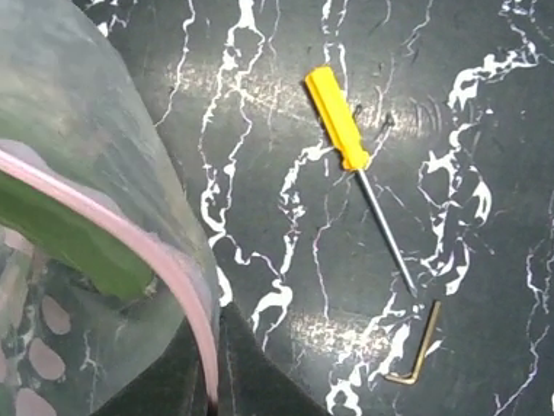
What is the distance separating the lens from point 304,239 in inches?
16.70

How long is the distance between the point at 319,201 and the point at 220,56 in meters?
0.115

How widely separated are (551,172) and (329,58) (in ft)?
0.546

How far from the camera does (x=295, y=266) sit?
42.5 cm

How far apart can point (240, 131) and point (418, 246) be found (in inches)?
5.56

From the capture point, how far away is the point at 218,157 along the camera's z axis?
1.364 feet

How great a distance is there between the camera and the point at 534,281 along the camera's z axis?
1.443 ft

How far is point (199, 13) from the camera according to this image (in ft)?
1.341

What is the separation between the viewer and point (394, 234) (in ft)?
1.408

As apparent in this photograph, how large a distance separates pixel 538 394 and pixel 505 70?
222 millimetres

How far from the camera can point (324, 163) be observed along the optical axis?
0.422 meters

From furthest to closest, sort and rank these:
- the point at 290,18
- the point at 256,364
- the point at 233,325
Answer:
the point at 290,18 → the point at 233,325 → the point at 256,364

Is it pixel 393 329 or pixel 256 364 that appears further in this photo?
pixel 393 329

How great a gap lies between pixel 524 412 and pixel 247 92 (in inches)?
11.42

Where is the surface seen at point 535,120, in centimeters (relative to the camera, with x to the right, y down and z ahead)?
(16.9, -5.7, 43.3)

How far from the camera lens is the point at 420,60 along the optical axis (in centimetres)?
42.3

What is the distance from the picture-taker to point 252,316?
425 mm

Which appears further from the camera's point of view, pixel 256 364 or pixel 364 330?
pixel 364 330

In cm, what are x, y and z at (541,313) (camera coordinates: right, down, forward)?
(17.9, 7.2, 44.2)

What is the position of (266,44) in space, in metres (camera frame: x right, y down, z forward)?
(-0.008, -0.106, 0.414)

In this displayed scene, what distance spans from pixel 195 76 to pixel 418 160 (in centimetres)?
15.6

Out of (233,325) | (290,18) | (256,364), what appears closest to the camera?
(256,364)
